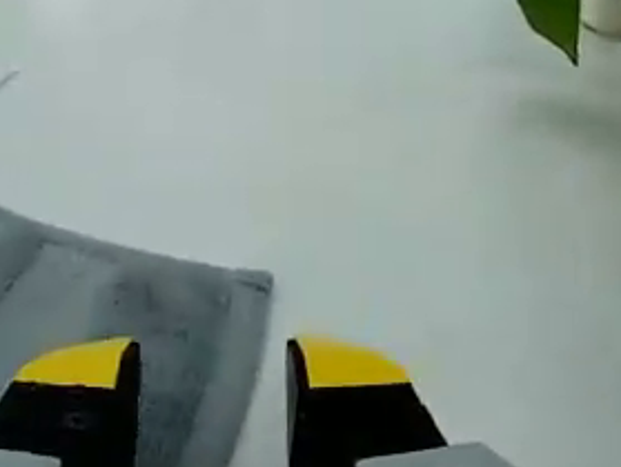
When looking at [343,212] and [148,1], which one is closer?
[343,212]

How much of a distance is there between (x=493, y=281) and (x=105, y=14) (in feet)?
1.259

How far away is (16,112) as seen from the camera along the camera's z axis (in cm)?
25.6

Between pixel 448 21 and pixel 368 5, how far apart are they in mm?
66

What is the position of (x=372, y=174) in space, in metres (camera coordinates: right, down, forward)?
(0.028, -0.025, 0.207)

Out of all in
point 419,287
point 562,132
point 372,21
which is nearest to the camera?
point 419,287

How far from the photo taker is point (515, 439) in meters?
0.127

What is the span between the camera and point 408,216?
190 mm

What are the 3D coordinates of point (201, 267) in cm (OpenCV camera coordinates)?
(-4.1, 1.4, 17.5)

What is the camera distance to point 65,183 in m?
0.208

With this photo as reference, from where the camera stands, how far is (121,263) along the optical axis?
0.578ft

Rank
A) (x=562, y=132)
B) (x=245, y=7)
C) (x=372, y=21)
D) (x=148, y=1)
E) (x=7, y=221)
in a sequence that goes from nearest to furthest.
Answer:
(x=7, y=221)
(x=562, y=132)
(x=372, y=21)
(x=245, y=7)
(x=148, y=1)

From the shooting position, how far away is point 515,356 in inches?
5.74

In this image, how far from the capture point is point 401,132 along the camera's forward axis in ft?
0.742

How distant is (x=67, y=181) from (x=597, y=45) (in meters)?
0.363

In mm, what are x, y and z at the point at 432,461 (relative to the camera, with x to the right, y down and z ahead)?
(23, 39, 72)

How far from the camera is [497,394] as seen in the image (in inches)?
5.42

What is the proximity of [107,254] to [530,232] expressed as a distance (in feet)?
0.566

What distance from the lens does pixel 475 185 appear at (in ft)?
0.653

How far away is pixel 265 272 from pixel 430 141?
4.14 inches

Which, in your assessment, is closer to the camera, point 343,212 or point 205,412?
point 205,412

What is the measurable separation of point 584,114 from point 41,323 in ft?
0.934

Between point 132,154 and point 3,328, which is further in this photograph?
point 132,154
